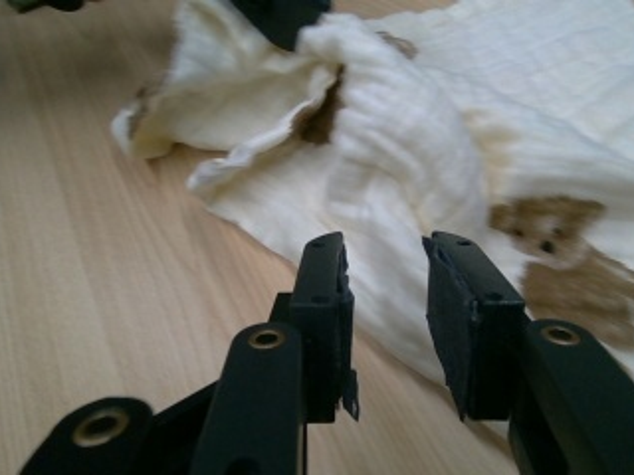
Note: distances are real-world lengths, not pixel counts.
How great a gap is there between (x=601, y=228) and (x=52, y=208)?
22.1 centimetres

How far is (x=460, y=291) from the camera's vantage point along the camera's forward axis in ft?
0.251

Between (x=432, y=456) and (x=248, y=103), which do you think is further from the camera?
(x=248, y=103)

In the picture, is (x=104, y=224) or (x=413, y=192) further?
(x=104, y=224)

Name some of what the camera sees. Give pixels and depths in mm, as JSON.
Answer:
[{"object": "cloth", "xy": [526, 157], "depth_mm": 152}]

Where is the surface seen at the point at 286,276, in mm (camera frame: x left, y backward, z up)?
(11, -160, -14)

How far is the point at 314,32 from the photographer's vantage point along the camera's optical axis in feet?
0.550

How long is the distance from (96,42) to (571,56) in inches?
10.43

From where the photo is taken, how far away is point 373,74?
167 millimetres

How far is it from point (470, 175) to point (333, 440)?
0.313ft

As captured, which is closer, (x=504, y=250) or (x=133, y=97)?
(x=504, y=250)

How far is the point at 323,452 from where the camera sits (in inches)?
5.00

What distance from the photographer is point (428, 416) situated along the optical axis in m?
0.127

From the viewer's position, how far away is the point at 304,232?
0.166 m

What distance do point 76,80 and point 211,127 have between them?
0.358ft

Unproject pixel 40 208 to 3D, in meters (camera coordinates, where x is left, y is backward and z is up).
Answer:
(0.122, -0.199, 0.013)

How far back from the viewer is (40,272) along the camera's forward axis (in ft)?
0.589

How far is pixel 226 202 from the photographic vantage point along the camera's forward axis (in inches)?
7.07
